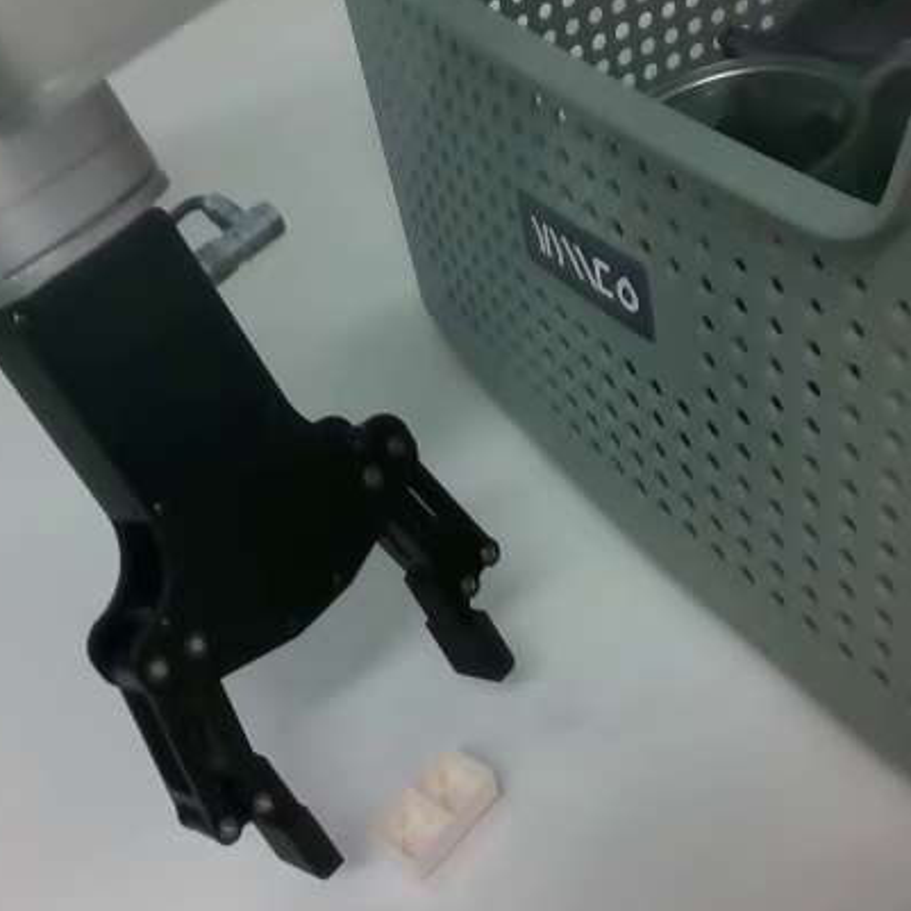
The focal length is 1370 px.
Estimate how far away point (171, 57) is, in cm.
72.1
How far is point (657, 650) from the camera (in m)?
0.370
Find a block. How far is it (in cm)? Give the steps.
Location: (441, 807)
Endpoints: (400, 850), (486, 763)
Apparent size = sqrt((486 - 400)^2 + (850 - 763)^2) = 122 px
Physical size ≈ 3.0 cm
Distance from the camera = focal length * physical size / apparent size = 1370 * 3.0 / 122 = 33.7 cm
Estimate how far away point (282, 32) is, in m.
0.710
